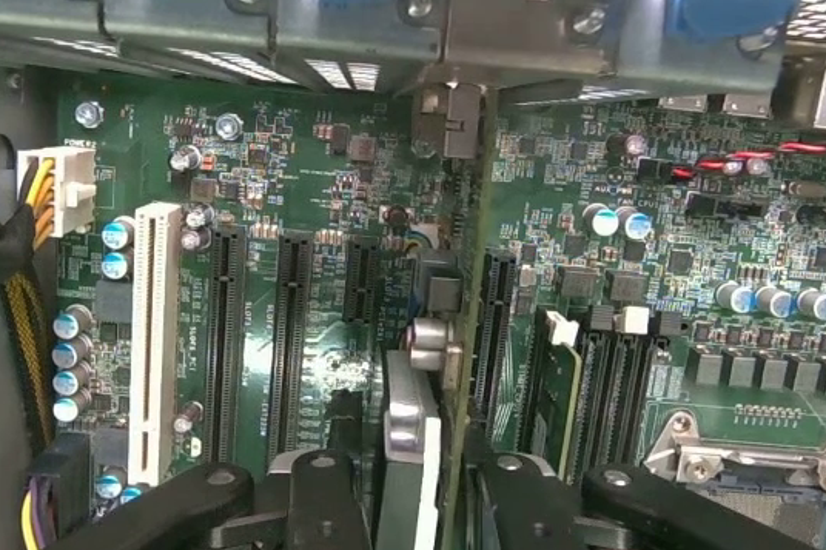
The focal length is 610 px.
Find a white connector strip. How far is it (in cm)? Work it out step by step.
Location: (156, 221)
Edges: (131, 342), (175, 344)
Size in pixels = √((175 - 131)² + (344 - 342)²) = 44 px
Actual size ≈ 1.3 cm
Distance = focal length × actual size / size in pixels = 610 × 1.3 / 44 = 18.0 cm
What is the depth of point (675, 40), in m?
0.073
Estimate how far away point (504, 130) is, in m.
0.183
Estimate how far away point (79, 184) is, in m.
0.171
